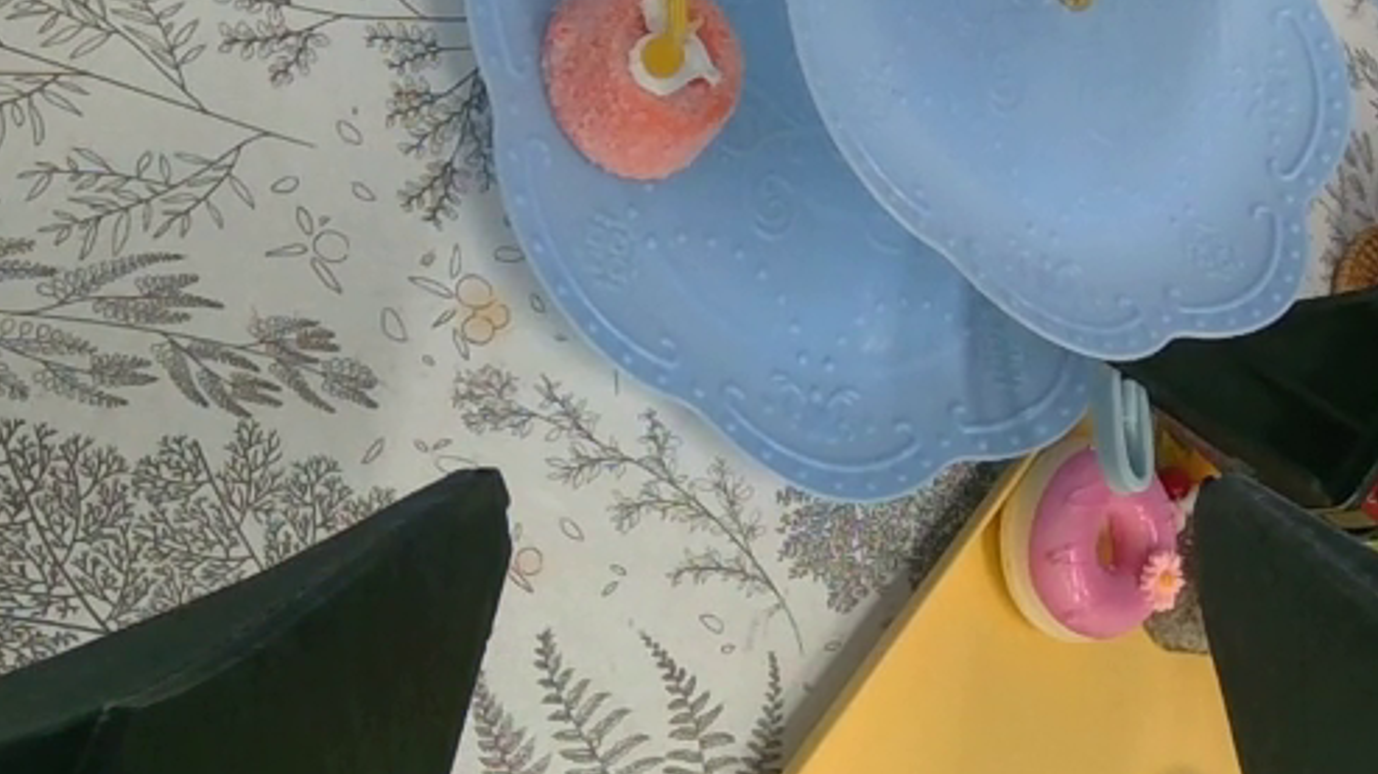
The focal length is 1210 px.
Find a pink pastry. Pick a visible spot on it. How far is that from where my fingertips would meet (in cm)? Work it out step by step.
Where the fingertips would meet: pixel (852, 495), depth ≈ 14.9 cm
Pink pastry: pixel (1088, 537), depth ≈ 39.6 cm
Ahead = object depth - fingertip depth = 39.6 - 14.9 = 24.7 cm
Right of the fingertips ≈ 7.4 cm
Down from the fingertips ≈ 4.5 cm
Distance = √(ahead² + right² + down²) = √(24.7² + 7.4² + 4.5²) = 26.2 cm
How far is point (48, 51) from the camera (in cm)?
26.2
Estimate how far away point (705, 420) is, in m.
0.332
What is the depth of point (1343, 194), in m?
0.566
